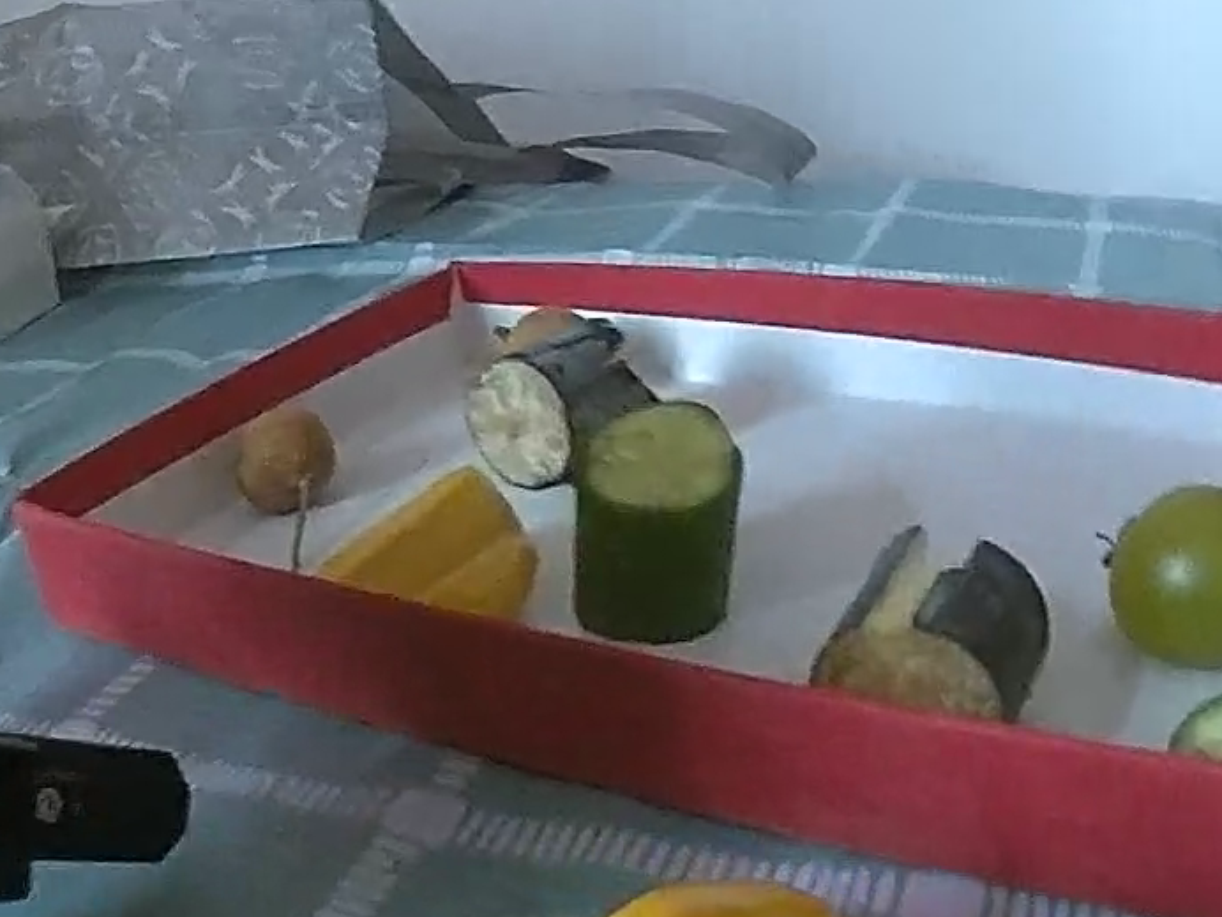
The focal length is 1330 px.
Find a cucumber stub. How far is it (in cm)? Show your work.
Pixel: (659, 481)
Endpoints: (575, 520), (736, 524)
Span in the image = sqrt((736 - 575)**2 + (524 - 520)**2) = 161 px
Actual span ~ 3.1 cm
Depth = focal length * actual span / span in the image = 1330 * 3.1 / 161 = 25.6 cm
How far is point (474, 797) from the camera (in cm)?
22.9
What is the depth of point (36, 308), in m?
0.537
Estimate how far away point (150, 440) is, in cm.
31.0
